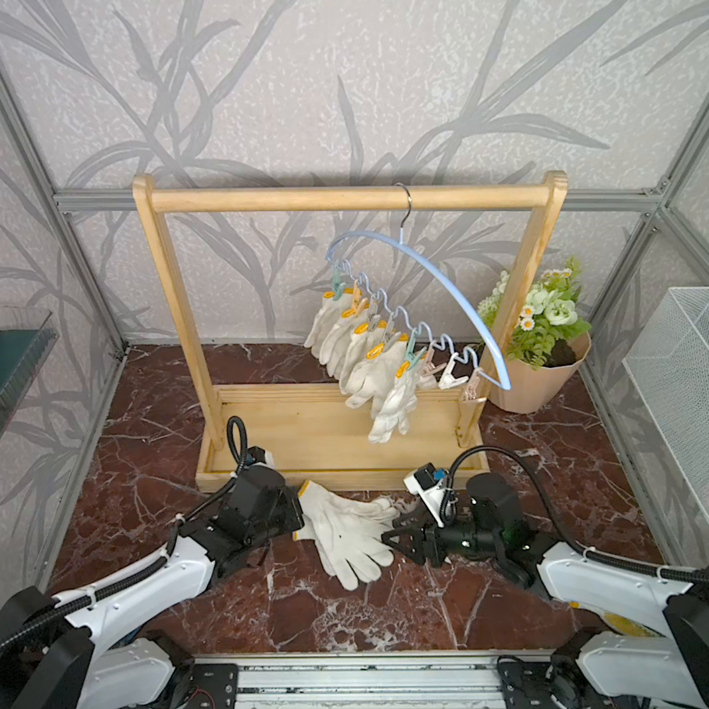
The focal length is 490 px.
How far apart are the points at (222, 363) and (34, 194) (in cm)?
50.7
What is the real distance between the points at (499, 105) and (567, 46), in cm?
12.3
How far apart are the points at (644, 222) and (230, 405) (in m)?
0.95
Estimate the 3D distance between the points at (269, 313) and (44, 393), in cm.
52.1
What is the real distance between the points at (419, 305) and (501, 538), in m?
0.66
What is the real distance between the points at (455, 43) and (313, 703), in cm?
105.7
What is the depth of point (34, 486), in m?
0.93
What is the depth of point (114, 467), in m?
1.01
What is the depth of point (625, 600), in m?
0.52
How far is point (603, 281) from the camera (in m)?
1.14
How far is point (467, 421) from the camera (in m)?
0.96
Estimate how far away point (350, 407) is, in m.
0.94
